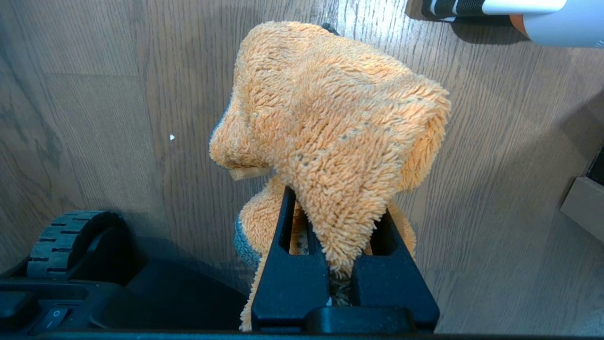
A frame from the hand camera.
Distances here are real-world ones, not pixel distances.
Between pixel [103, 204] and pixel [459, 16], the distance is 21.4 in.
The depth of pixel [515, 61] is 14.7 in.
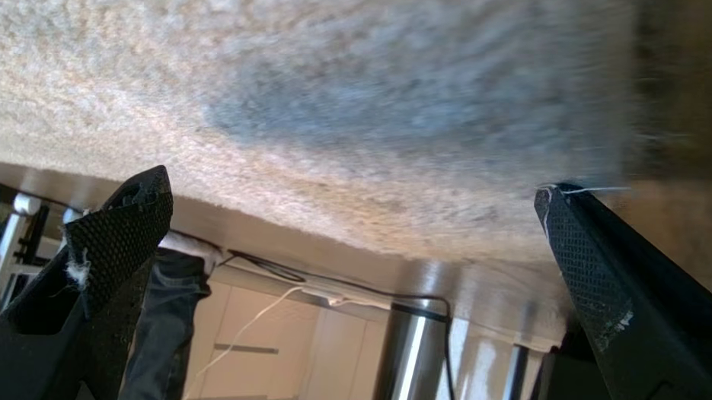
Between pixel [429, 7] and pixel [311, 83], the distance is 1.5 in.
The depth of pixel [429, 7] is 2.9 in.
